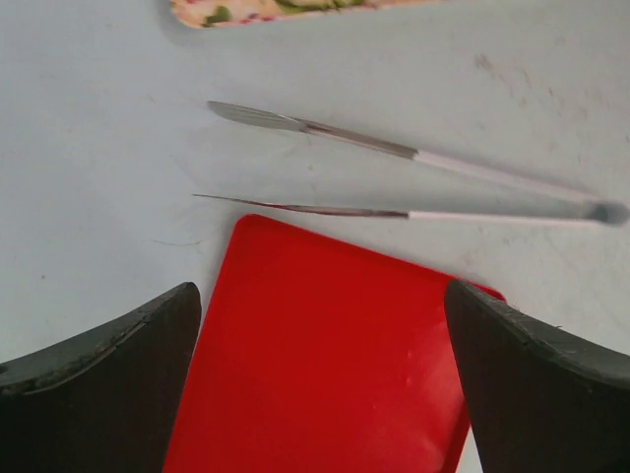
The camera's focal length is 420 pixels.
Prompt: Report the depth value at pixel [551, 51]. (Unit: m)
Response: 0.298 meters

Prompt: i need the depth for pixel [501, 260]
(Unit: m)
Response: 0.299 meters

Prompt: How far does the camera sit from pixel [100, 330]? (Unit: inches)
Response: 3.9 inches

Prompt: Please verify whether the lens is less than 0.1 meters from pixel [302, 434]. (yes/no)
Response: No

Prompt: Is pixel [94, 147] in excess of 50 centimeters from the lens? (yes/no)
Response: No

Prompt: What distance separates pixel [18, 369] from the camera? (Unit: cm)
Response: 7.7 centimeters

